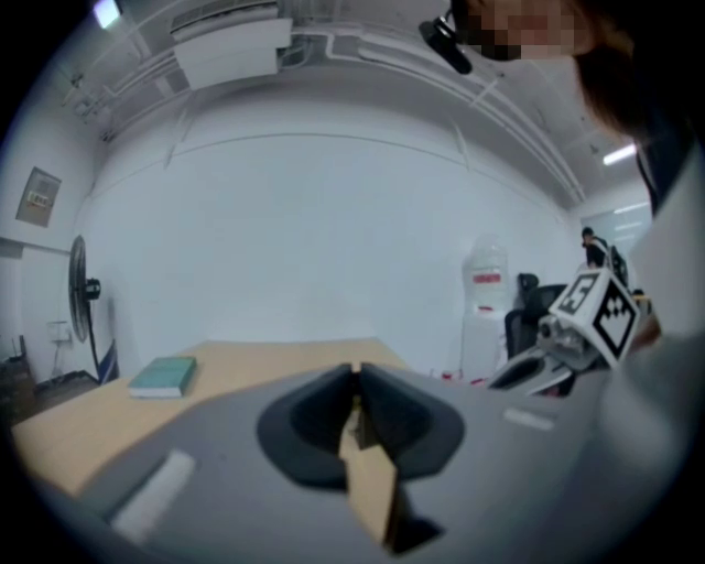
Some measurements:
The scene depth at the surface at (462, 197) is 112.1 cm.
From the viewpoint of this photo, the surface at (500, 268) is 82.8 cm away.
The surface at (437, 323) lies at roughly 100.4 cm from the camera.
Along the camera's viewing axis, the surface at (282, 232) is 85.6 cm out.
The distance from the surface at (437, 323) to the surface at (282, 232) is 109.9 cm.
